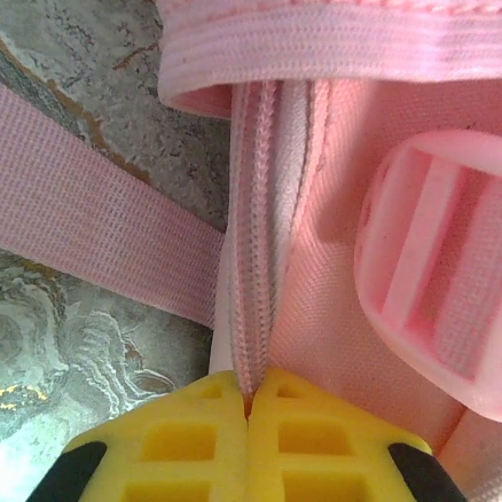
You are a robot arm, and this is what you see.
Question: If the pink plastic buckle located at (475,273) and the flat woven strap located at (39,170) traded places in a tray, with the pink plastic buckle located at (475,273) moving to where the flat woven strap located at (39,170) is, which way in the image would the pink plastic buckle located at (475,273) move, left or right?
Answer: left

Question: From the camera's view, can you rule out the flat woven strap located at (39,170) being to the left of the pink plastic buckle located at (475,273)?
Answer: no

